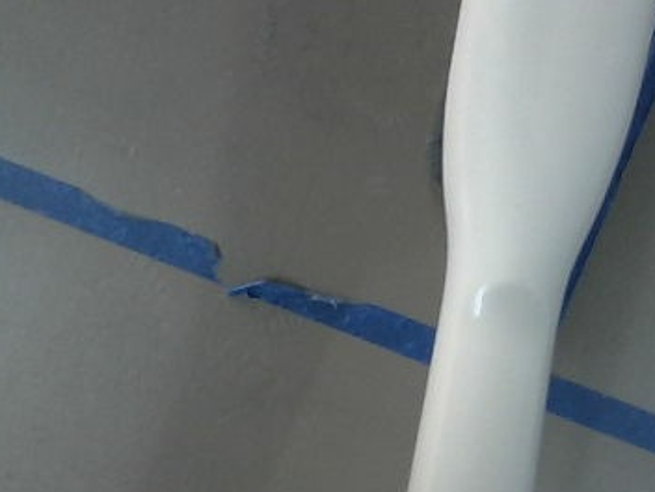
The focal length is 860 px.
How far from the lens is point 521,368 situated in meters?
0.158

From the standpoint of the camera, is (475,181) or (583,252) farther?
(583,252)

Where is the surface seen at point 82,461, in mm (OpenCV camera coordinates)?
(-64, 57, 234)

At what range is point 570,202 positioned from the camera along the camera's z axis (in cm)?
16.2

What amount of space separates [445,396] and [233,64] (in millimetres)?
106

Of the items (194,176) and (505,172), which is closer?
(505,172)

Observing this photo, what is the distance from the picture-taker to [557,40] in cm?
16.0

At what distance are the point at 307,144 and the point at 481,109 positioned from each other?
6.6 cm

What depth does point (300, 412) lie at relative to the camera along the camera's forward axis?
22.9 cm

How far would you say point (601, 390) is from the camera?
224 millimetres

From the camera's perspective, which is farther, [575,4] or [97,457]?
[97,457]

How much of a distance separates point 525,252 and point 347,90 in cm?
7.9

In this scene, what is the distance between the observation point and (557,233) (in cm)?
16.1

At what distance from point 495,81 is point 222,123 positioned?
0.083m

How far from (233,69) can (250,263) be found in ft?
0.162

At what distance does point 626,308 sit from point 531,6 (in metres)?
0.094

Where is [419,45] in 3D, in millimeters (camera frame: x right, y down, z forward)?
(23, -50, 216)

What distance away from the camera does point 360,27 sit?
217 mm

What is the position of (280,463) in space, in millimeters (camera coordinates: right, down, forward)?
(-12, 57, 231)

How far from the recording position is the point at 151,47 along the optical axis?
0.220 metres

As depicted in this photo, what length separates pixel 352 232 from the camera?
0.223 m
